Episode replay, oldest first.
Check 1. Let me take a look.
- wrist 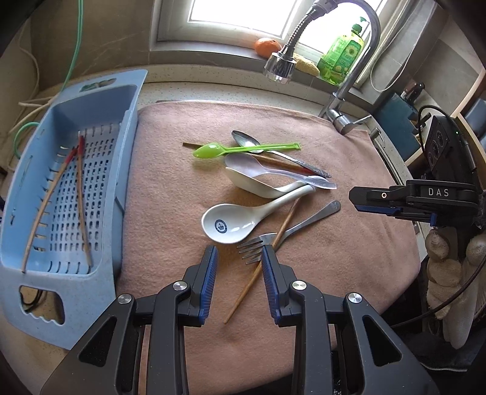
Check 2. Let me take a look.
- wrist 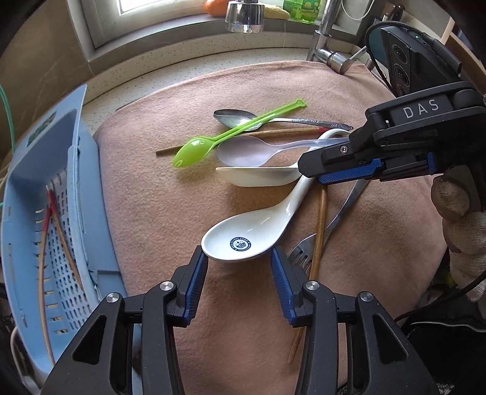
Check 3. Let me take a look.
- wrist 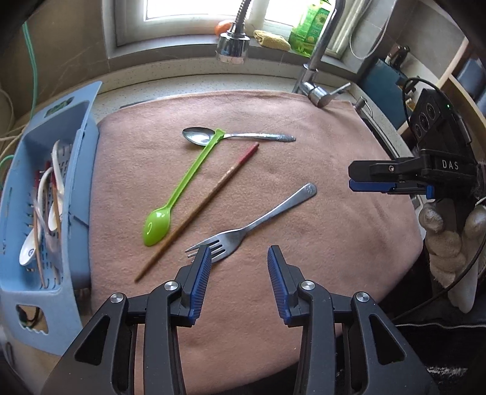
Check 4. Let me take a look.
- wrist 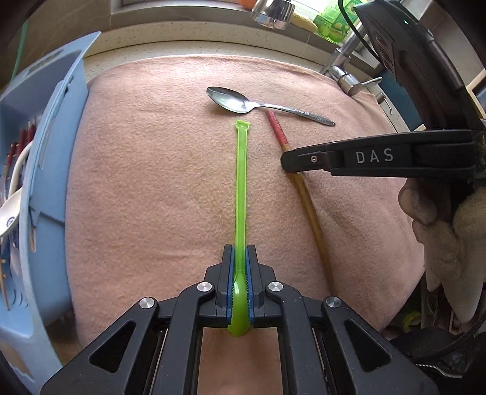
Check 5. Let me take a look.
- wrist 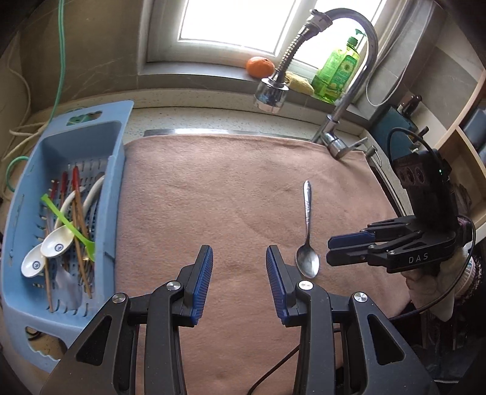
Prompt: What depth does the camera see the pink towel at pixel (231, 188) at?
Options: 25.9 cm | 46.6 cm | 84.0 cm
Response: 25.9 cm

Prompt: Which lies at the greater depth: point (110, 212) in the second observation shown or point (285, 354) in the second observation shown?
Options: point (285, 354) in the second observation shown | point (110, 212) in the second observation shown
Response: point (110, 212) in the second observation shown

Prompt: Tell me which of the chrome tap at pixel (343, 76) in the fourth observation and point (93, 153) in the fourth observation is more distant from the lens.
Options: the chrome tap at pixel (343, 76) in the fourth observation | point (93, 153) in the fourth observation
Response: the chrome tap at pixel (343, 76) in the fourth observation

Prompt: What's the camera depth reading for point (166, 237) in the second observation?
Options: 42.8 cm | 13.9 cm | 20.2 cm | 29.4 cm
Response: 13.9 cm

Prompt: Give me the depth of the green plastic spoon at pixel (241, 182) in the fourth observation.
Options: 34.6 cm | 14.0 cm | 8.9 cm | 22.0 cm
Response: 14.0 cm

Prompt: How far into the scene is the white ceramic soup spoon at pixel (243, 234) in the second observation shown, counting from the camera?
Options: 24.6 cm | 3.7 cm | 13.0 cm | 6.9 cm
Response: 13.0 cm

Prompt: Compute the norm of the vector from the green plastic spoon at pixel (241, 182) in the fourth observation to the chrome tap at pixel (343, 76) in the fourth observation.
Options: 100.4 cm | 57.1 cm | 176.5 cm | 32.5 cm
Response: 32.5 cm

